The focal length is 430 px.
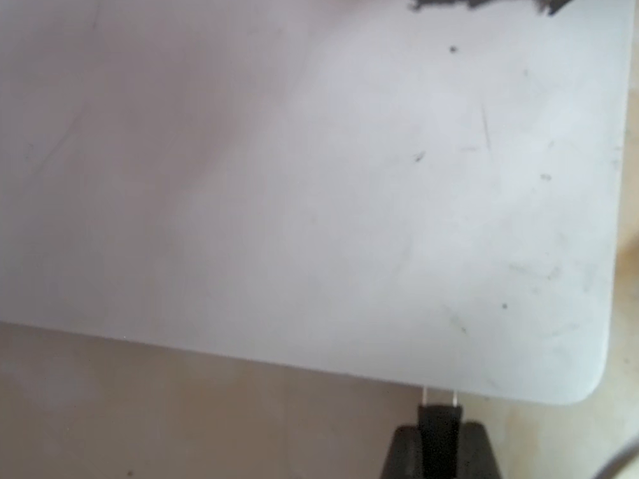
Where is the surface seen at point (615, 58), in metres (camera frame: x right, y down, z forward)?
(0.062, -0.036, 0.076)

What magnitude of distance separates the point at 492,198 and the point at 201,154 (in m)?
0.066

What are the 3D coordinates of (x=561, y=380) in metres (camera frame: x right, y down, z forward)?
(0.050, 0.028, 0.082)

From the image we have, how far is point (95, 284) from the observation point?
0.115m

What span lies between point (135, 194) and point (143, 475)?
0.064 metres

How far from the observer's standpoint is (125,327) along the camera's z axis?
11.3cm

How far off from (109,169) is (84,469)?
0.070 metres

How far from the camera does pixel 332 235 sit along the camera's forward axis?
0.097 metres

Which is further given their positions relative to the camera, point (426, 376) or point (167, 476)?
point (167, 476)

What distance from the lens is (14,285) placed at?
0.398 ft

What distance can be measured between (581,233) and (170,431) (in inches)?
4.21

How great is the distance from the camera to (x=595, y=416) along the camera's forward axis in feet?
0.292

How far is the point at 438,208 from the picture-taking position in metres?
0.089

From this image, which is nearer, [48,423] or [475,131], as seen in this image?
[475,131]

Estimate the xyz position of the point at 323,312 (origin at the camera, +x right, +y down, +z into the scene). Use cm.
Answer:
(0.2, 1.5, 9.8)

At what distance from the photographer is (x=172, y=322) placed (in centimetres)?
10.9

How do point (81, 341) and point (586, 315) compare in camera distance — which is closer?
point (586, 315)

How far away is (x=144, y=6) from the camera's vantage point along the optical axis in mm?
111

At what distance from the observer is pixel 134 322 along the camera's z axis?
112mm

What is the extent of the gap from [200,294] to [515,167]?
0.074m

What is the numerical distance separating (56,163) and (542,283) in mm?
113
